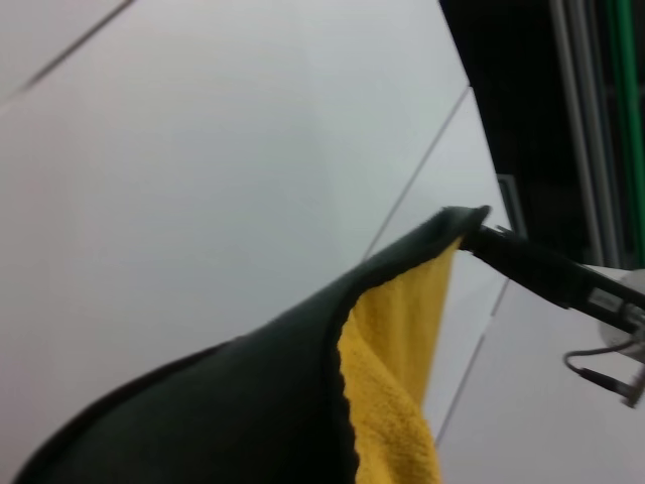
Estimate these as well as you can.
Range to the point at (263, 267)?
Answer: Close to 606 mm.
If I'm looking through this camera, how far away is the point at (255, 97)?
Answer: 581 mm from the camera.
Which is nearer in depth, the point at (257, 314) or the point at (591, 183)?
Answer: The point at (257, 314) is the nearer one.
So how far away from us is the point at (501, 134) in this picture?
Answer: Approximately 2050 mm.
The point at (126, 176) vs the point at (445, 360), which is nearer the lens?
Answer: It looks like the point at (126, 176) is nearer.
From the point at (126, 176), how far is the point at (501, 134)?
Answer: That's roughly 1769 mm.
